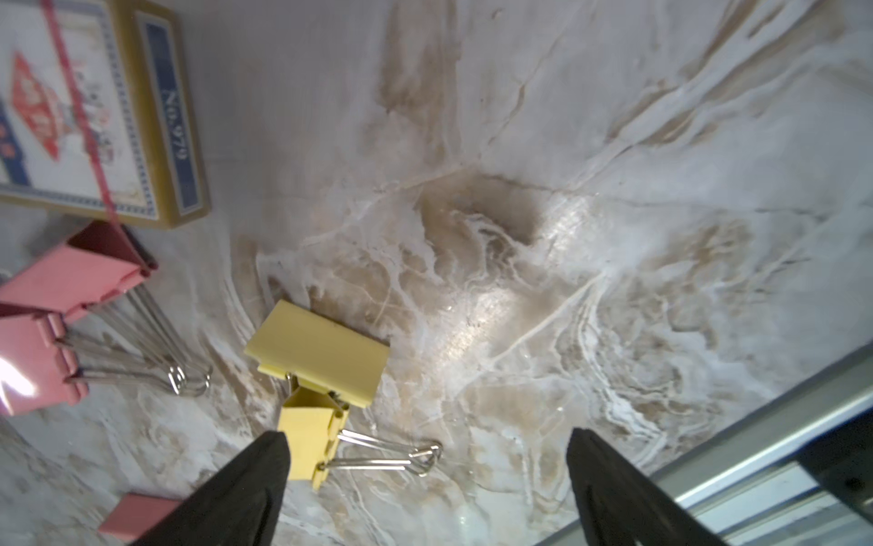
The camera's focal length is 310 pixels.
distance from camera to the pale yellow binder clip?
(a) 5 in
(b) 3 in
a
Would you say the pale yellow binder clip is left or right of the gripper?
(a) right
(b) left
b
